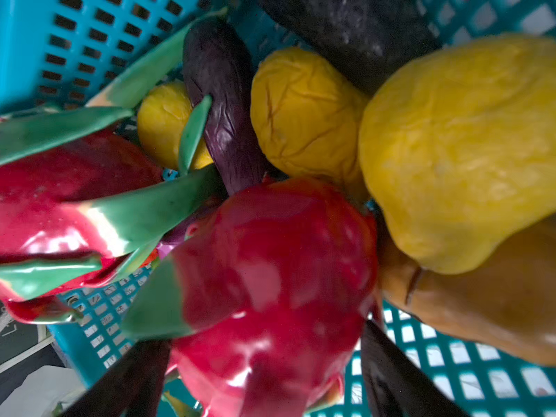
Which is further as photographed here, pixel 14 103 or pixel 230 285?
pixel 14 103

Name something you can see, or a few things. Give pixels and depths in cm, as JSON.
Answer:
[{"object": "big yellow fruit", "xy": [479, 151], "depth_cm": 5.6}, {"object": "aubergine", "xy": [222, 108], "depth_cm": 10.3}]

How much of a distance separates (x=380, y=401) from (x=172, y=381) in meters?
0.07

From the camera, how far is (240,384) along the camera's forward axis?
0.222ft

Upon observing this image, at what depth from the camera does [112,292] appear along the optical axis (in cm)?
21.7

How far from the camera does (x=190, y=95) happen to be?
11.0 centimetres

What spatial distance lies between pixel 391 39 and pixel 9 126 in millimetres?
155

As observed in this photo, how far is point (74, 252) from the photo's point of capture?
0.324 feet

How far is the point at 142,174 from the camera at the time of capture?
117 millimetres

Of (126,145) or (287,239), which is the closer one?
(287,239)

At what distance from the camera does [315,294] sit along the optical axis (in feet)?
0.23

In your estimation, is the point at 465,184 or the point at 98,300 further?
the point at 98,300

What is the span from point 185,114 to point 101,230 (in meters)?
0.06

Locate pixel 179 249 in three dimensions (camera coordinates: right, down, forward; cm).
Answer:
(-3.4, 1.3, 7.8)

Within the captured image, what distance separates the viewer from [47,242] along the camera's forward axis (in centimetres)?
9.4

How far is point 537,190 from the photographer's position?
5.4 cm

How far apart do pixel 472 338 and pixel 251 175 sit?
0.321 ft

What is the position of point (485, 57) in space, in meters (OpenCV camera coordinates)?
(0.047, -0.032, 0.055)
